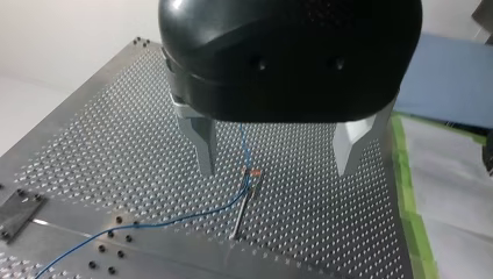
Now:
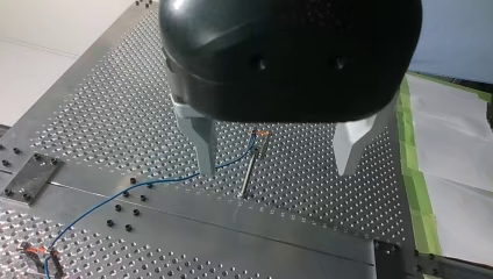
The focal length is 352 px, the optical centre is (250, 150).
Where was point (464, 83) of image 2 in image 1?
[457, 126]
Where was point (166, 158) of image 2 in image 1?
[156, 196]
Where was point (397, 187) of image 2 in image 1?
[395, 231]
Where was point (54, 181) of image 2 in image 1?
[36, 219]
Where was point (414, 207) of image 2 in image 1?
[413, 252]
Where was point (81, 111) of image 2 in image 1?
[71, 146]
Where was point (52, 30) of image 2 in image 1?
[51, 67]
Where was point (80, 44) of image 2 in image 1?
[78, 81]
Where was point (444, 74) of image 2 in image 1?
[438, 117]
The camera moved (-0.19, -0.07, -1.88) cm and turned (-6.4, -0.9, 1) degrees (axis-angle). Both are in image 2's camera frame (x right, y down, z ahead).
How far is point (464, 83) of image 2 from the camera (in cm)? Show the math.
Same point in image 1: (457, 126)
Lens distortion: small
With the camera's turn undone = (457, 126) rotated by (6.4, 0.9, -1) degrees = (467, 82)
Disparity in x = 467 - 464 = 3 px, too small to triangulate
Depth by eye ≈ 113.3 cm
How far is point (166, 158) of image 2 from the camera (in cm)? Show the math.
Same point in image 1: (156, 196)
Lens distortion: small
With the camera's turn undone = (156, 196) rotated by (6.4, 0.9, -1) degrees = (163, 158)
Disparity in x = 163 - 166 = -3 px, too small to triangulate
Depth by eye ≈ 68.4 cm
